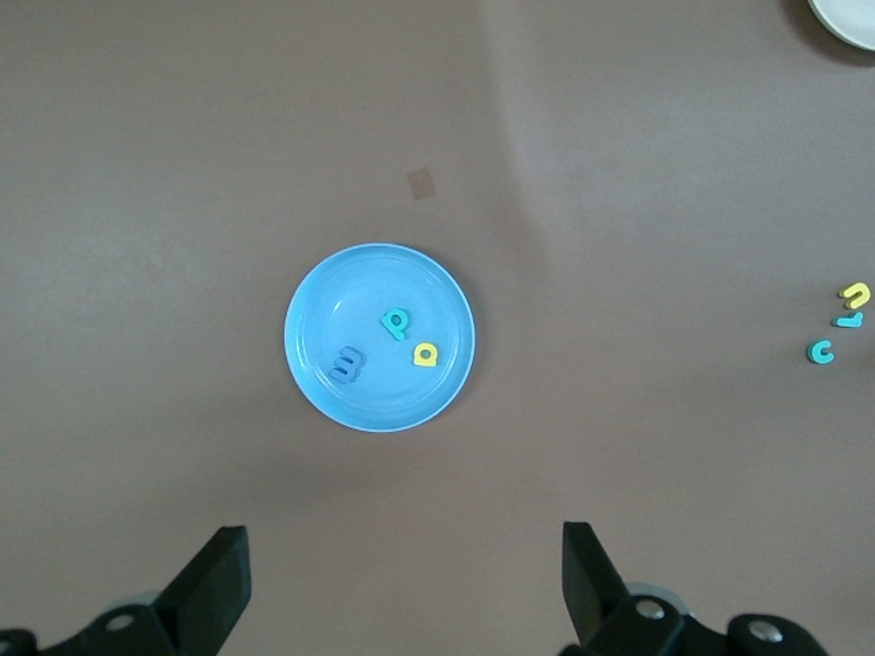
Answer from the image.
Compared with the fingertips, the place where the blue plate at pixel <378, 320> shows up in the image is higher.
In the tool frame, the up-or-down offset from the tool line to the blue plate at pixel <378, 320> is 41 mm up.
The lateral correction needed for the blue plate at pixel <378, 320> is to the left.
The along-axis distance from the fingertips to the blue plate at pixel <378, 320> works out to 408 mm.
